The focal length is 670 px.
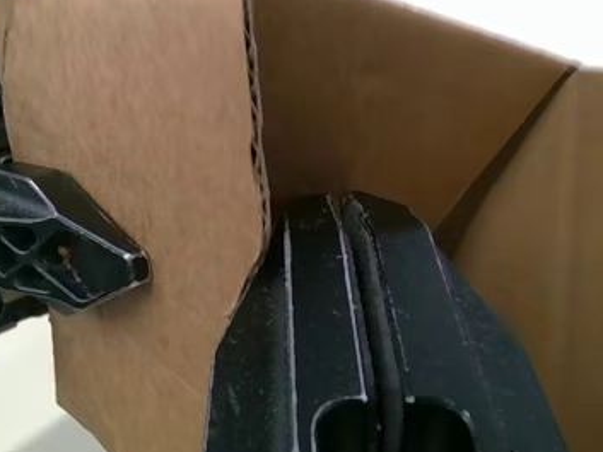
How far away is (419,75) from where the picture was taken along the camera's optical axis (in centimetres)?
10.2

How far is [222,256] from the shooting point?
92mm

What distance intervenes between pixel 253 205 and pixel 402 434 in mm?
33

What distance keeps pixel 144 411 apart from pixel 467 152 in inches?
2.99

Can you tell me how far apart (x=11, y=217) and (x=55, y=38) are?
0.119 ft

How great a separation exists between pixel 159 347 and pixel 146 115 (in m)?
0.042

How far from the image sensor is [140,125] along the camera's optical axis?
0.333ft

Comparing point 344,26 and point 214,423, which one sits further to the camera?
point 344,26

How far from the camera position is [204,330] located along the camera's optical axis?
0.338 feet

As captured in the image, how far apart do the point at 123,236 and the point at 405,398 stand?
70 millimetres

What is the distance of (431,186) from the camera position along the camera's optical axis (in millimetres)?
111

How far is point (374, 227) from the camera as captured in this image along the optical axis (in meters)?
0.076

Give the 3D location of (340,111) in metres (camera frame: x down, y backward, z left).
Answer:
(-0.016, -0.095, -0.006)

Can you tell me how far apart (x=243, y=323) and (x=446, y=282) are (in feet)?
0.071

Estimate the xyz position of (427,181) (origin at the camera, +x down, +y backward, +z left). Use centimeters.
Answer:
(-0.7, -11.0, -2.1)

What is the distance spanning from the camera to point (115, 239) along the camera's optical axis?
0.114 m

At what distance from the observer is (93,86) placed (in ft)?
0.372

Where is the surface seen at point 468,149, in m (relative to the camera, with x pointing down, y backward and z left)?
(-0.013, -0.115, -0.028)

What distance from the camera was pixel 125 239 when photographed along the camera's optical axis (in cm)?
11.5
